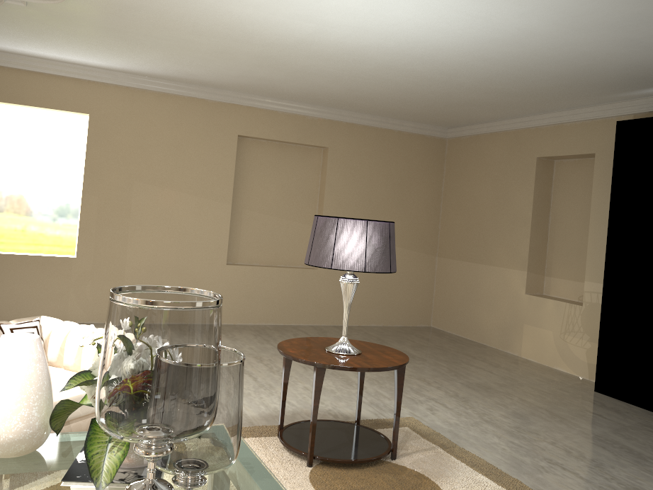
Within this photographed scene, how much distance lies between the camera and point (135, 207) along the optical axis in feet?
19.6

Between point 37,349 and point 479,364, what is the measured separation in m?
4.33

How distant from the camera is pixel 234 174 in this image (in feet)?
20.9

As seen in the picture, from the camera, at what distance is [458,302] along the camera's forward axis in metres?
7.09

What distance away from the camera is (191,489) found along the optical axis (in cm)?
159

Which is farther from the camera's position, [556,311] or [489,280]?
[489,280]

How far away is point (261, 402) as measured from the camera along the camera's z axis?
3.95 m

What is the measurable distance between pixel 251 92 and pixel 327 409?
11.5 feet

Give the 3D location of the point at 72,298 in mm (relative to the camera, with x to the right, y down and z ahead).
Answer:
(-2353, 494, 5802)

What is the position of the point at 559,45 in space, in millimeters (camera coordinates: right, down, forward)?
(1437, -1232, 3840)

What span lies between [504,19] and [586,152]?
8.28 feet

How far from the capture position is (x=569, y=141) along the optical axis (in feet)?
18.8

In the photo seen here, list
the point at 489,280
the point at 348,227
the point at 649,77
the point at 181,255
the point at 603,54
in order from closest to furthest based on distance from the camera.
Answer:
the point at 348,227 → the point at 603,54 → the point at 649,77 → the point at 181,255 → the point at 489,280

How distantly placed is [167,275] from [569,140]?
4011 millimetres

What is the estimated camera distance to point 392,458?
10.4 feet

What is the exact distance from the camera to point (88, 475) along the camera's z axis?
1.88m

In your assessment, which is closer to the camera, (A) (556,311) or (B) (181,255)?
(A) (556,311)

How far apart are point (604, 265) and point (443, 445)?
2705 millimetres

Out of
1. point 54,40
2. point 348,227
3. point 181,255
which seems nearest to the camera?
point 348,227

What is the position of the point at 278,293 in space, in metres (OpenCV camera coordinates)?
(-0.51, 0.51, 6.67)

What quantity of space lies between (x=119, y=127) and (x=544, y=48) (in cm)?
386

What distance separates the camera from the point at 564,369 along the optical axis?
18.7 ft

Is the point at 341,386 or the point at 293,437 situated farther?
the point at 341,386
